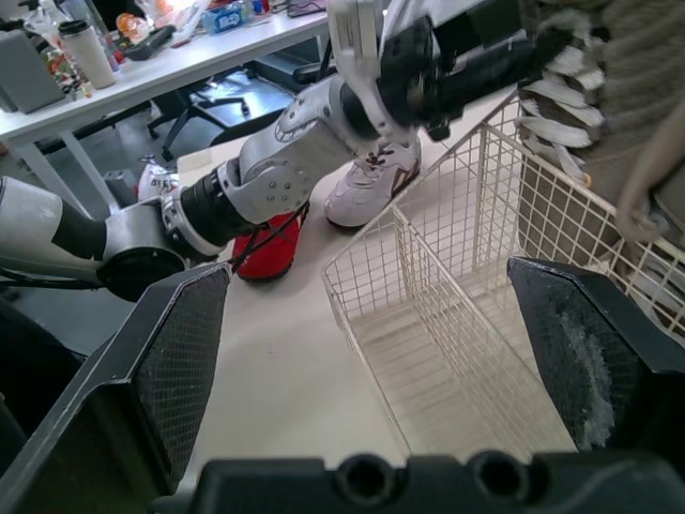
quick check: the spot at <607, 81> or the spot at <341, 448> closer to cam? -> spot at <607, 81>
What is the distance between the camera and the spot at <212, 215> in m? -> 0.32
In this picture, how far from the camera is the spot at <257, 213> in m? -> 0.32
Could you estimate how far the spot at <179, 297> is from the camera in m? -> 0.07
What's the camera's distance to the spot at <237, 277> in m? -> 0.47
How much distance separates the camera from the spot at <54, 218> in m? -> 0.30
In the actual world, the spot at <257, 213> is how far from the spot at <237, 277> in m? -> 0.17
